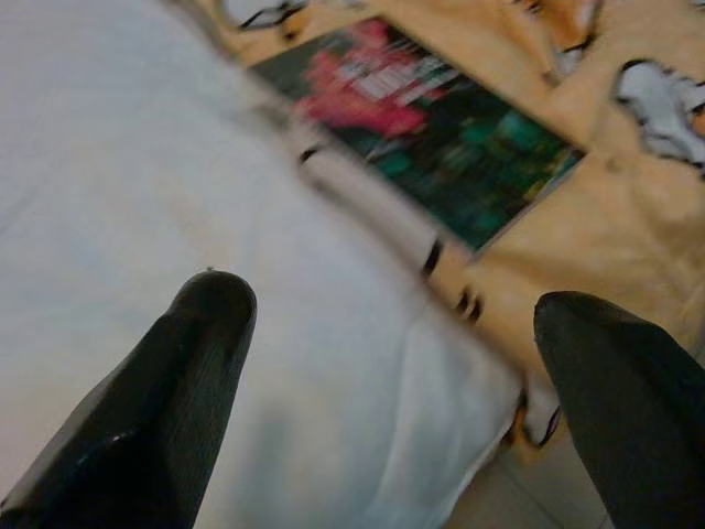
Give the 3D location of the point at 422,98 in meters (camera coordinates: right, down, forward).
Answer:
(0.046, -0.116, 0.313)

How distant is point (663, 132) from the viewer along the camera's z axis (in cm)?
38.1

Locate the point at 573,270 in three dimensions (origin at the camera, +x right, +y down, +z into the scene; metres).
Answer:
(0.133, 0.004, 0.273)

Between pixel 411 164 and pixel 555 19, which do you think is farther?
pixel 555 19

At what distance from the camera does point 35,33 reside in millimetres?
321

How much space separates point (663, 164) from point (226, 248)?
34.7cm

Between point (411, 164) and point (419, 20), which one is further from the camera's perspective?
point (419, 20)

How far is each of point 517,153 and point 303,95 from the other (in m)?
0.146

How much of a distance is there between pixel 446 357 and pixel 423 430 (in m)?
0.043

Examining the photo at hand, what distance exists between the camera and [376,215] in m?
0.266

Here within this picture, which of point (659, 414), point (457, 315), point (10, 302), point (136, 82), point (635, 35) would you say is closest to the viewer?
point (659, 414)

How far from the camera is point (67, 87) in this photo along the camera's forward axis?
0.292 meters

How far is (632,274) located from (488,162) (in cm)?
12.0

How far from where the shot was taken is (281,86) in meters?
0.293

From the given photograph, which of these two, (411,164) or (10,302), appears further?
(411,164)

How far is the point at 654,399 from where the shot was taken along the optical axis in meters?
0.064

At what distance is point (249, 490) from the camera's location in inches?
7.40

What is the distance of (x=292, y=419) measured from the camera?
0.676 ft

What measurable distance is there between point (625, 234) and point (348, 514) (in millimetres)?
246

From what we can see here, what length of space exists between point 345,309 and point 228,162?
0.121 metres

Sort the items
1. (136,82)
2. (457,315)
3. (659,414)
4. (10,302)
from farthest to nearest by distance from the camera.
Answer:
1. (136,82)
2. (457,315)
3. (10,302)
4. (659,414)

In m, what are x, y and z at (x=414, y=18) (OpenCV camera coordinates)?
(0.057, -0.241, 0.436)

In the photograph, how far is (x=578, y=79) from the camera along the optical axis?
367mm
